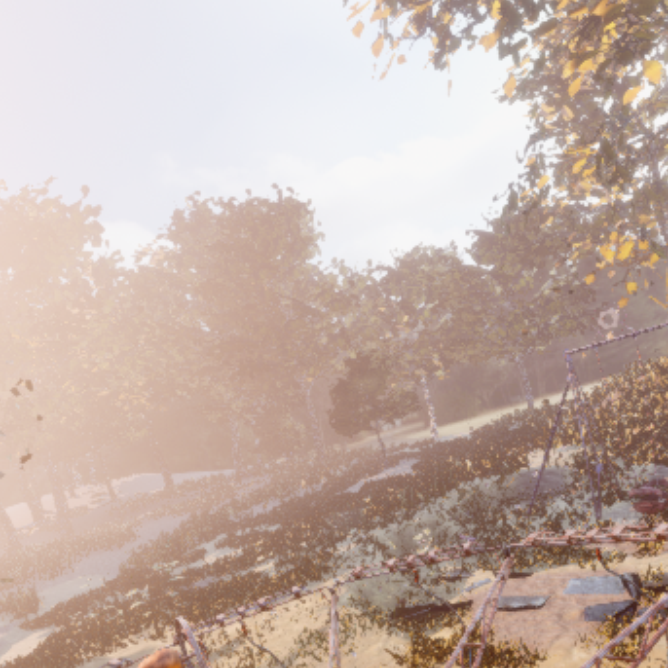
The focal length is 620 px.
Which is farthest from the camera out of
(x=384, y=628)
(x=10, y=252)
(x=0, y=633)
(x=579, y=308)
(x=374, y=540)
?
(x=10, y=252)

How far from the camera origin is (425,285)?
6923cm

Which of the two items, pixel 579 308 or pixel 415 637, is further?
pixel 579 308

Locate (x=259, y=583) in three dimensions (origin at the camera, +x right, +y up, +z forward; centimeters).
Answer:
(-289, -981, 2320)

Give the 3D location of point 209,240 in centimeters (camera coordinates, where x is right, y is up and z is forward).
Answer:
(-1459, 1029, 7753)

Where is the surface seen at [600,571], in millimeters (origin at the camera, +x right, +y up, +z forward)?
(7606, -6769, 16533)

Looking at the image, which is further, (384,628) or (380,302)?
(380,302)

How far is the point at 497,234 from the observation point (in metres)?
58.3

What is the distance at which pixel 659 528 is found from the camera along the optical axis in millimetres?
6383

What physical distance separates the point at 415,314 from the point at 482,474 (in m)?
40.1

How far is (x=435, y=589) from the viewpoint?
19296mm

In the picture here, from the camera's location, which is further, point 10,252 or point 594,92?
point 10,252

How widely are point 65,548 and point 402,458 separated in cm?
3031

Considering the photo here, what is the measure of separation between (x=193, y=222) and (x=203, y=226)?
669 cm

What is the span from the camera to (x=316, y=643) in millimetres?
15753

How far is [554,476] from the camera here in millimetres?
27776

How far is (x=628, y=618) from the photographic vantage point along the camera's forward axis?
13082mm

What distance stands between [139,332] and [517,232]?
128ft

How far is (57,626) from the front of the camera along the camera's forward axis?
87.5 ft

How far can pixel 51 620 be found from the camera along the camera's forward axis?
2696 centimetres

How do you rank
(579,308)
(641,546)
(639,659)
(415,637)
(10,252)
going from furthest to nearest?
(10,252)
(579,308)
(641,546)
(415,637)
(639,659)

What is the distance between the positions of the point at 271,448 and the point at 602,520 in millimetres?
49997

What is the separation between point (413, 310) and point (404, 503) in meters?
42.5
